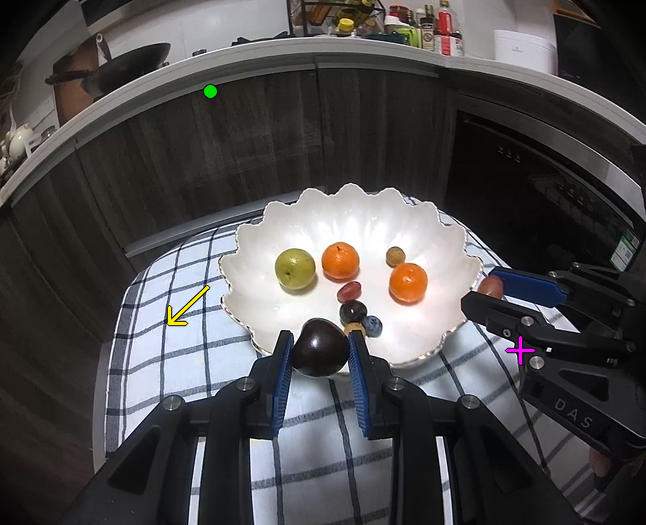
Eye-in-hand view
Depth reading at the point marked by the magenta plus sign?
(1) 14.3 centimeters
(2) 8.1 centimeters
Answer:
(2)
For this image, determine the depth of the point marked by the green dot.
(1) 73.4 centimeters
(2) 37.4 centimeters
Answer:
(2)
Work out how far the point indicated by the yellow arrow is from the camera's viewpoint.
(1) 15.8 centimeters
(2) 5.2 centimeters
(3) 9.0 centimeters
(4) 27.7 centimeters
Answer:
(4)
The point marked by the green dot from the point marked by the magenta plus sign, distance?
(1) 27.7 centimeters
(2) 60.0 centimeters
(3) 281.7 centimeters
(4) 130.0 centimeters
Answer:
(2)
